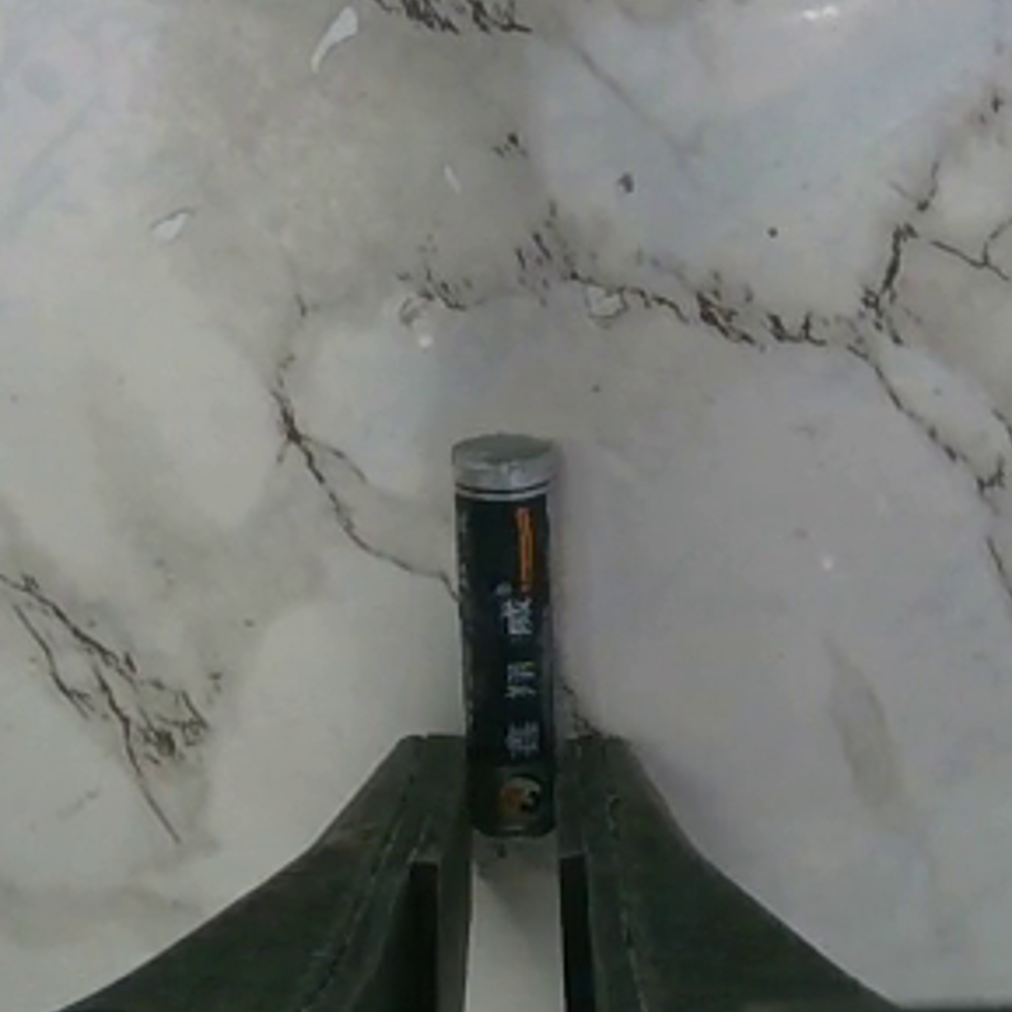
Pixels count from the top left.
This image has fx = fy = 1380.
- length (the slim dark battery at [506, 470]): 4.4 centimetres
